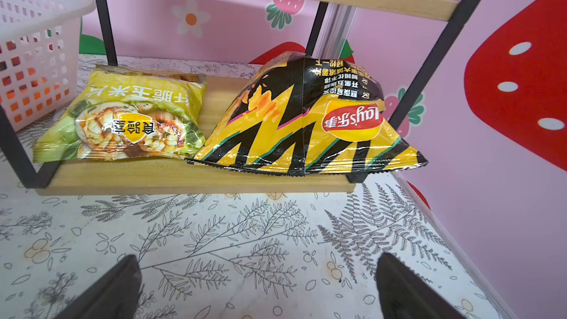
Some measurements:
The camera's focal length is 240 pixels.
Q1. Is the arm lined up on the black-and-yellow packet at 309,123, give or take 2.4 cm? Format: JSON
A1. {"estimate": false}

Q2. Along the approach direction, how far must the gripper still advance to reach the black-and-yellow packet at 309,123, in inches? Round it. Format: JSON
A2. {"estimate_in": 5}

